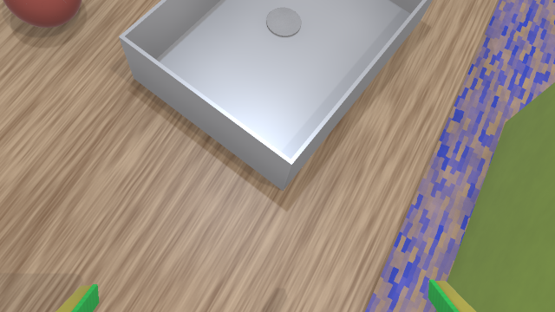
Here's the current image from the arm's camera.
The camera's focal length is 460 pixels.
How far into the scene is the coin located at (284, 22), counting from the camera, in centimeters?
33.3 centimeters
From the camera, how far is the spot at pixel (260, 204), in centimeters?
28.4 centimeters
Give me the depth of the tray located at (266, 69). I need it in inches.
12.5 inches
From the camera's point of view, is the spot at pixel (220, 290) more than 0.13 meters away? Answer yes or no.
yes
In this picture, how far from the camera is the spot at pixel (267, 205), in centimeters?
28.4 centimeters
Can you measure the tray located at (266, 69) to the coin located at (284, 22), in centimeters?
4.2 centimeters
